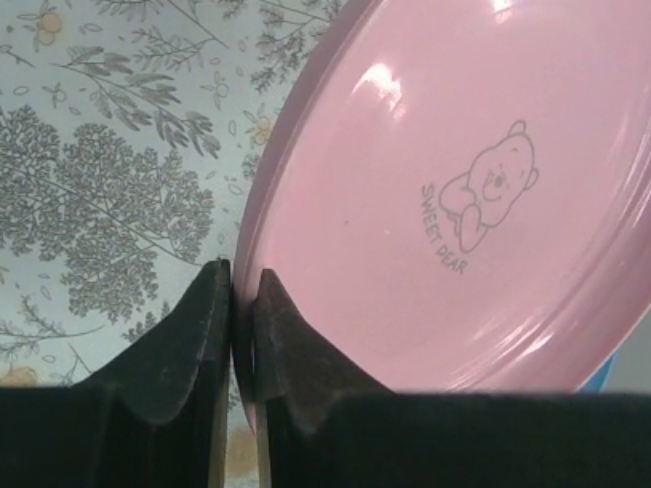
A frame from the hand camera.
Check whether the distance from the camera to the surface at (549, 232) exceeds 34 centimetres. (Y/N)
N
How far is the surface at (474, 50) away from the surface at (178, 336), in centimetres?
I'd say 10 centimetres.
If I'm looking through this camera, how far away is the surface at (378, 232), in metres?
That's 0.17 metres.
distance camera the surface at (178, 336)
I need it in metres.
0.09 metres or so.
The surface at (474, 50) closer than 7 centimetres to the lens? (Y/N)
N
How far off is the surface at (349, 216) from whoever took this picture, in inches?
Approximately 6 inches.
